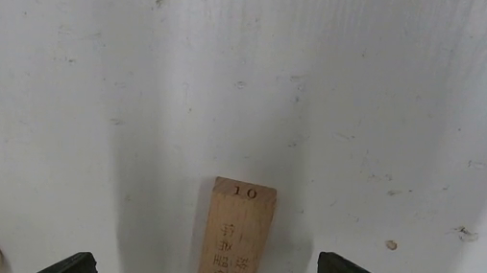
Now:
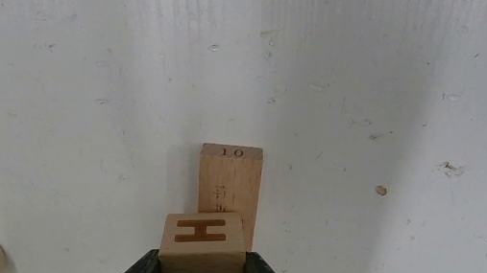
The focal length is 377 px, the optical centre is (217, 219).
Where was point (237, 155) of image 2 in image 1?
[250, 196]
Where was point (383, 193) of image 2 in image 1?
[393, 247]
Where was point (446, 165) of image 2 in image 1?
[461, 229]
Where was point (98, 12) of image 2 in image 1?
[124, 34]
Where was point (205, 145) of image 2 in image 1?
[218, 179]
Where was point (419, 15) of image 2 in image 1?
[457, 81]
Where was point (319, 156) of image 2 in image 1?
[333, 204]
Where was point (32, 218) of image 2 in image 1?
[32, 225]
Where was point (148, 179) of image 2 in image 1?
[155, 203]
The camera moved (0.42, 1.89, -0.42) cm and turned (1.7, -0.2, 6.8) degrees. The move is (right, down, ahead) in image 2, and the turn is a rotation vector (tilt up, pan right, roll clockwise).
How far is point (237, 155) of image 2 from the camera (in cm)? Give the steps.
Same point in image 1: (250, 196)
Lens distortion: small
Corrected for the turn = (250, 196) rotated by (-1.7, 0.2, -6.8) degrees = (249, 203)
Parallax in y = 203 - 155 = 48 px
Pixels from centre = 203 - 219 = -16 px
Depth = (focal length × move down - pixels from centre × move ahead) / parallax = (377 × 1.89 - (-16) × (-0.42)) / 48 = (712.53 - 6.72) / 48 = 705.81 / 48 = 14.7 cm
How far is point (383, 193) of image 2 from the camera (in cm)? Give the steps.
Same point in image 1: (393, 247)
Lens distortion: small
Corrected for the turn = (393, 247) rotated by (-1.7, 0.2, -6.8) degrees = (398, 237)
Parallax in y = 237 - 193 = 44 px
Pixels from centre = 237 - 219 = 18 px
Depth = (focal length × move down - pixels from centre × move ahead) / parallax = (377 × 1.89 - 18 × (-0.42)) / 44 = (712.53 - (-7.56)) / 44 = 720.09 / 44 = 16.4 cm
